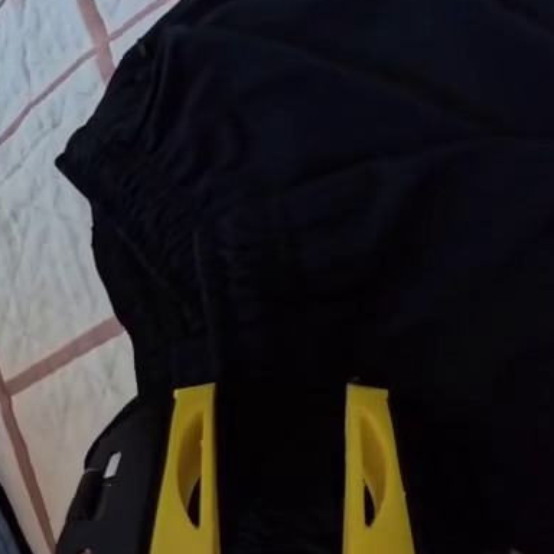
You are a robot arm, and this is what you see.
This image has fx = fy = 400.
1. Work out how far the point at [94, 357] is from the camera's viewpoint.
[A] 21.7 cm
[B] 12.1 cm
A
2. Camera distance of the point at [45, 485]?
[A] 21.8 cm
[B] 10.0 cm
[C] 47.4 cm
A
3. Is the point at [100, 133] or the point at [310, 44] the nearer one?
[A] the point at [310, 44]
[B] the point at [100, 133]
A
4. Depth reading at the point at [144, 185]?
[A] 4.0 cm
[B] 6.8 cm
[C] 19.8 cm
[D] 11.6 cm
C
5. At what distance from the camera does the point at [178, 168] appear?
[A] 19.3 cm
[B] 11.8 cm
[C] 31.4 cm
A
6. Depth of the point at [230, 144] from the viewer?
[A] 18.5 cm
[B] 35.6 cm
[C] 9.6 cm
A
